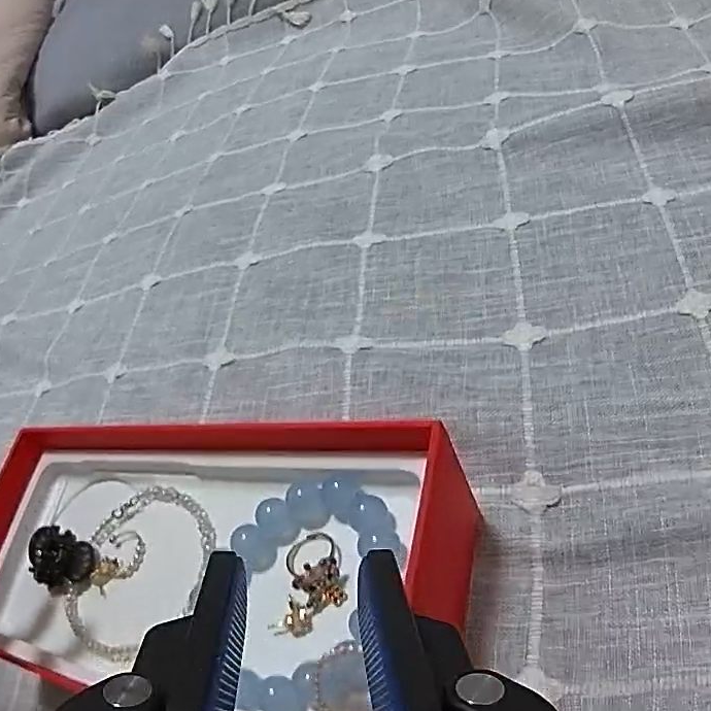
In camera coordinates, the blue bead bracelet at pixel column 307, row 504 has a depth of 19 centimetres.
